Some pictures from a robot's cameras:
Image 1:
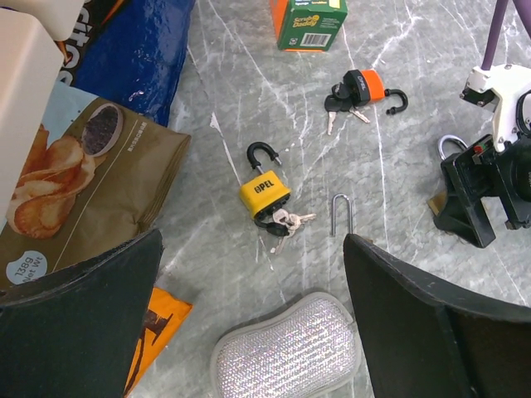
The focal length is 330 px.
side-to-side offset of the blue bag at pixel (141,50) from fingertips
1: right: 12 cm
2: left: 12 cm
2
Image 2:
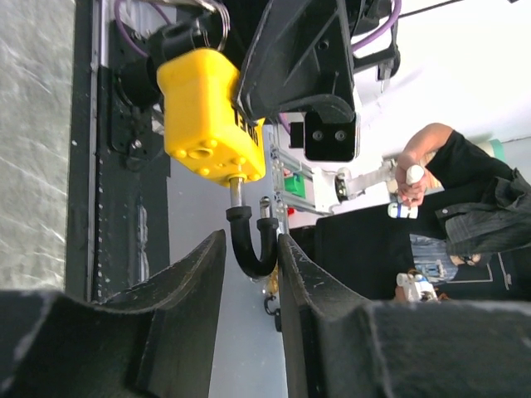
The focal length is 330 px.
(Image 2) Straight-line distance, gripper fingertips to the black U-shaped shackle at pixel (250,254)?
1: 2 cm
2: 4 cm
1
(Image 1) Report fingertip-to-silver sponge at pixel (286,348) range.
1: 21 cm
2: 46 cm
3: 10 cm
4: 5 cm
1
